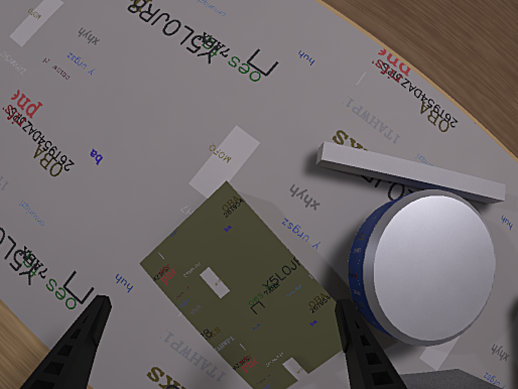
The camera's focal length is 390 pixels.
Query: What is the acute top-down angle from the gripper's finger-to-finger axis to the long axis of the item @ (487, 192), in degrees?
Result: Approximately 11 deg
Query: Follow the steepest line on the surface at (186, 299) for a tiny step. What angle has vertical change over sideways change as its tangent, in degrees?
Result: Approximately 18 deg
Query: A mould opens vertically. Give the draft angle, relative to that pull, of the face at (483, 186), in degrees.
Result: Approximately 90 deg
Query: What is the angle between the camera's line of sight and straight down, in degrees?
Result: Approximately 10 deg
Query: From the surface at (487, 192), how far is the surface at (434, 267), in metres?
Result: Approximately 0.07m
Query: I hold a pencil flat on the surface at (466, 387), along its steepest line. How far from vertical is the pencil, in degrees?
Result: Approximately 0 deg
